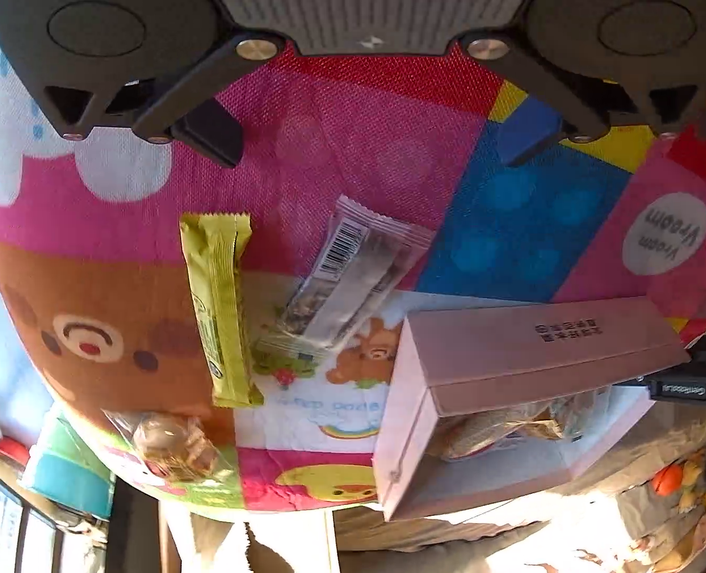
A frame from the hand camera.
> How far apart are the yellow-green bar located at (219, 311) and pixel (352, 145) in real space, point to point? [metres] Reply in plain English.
Taking depth into account, the yellow-green bar located at (219, 311) and pixel (352, 145) are 0.098 m apart.
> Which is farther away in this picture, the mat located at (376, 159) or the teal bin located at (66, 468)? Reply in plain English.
From the camera's viewpoint, the farther of the mat located at (376, 159) and the teal bin located at (66, 468) is the teal bin.
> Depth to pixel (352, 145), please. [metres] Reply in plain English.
From the viewpoint of this photo, pixel (352, 145) is 0.153 m away.
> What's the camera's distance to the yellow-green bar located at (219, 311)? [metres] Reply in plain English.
Judging by eye, the yellow-green bar located at (219, 311) is 0.180 m from the camera.
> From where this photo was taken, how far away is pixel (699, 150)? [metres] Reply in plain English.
The estimated depth of pixel (699, 150) from the camera is 0.154 m.
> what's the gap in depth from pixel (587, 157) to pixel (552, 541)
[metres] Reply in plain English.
Measured from the camera, pixel (552, 541) sits behind pixel (587, 157) by 0.979 m.
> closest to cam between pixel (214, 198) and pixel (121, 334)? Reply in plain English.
Out of pixel (214, 198) and pixel (121, 334), closest to the camera is pixel (214, 198).
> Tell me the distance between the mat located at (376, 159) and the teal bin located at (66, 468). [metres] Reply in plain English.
The direct distance between the mat located at (376, 159) and the teal bin located at (66, 468) works out to 1.346 m.
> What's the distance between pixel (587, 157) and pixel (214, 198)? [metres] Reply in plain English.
The actual distance between pixel (587, 157) and pixel (214, 198) is close to 0.178 m.
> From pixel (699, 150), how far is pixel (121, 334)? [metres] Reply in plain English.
Pixel (699, 150) and pixel (121, 334) are 0.368 m apart.
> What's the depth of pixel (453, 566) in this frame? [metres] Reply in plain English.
Pixel (453, 566) appears at a camera distance of 1.058 m.
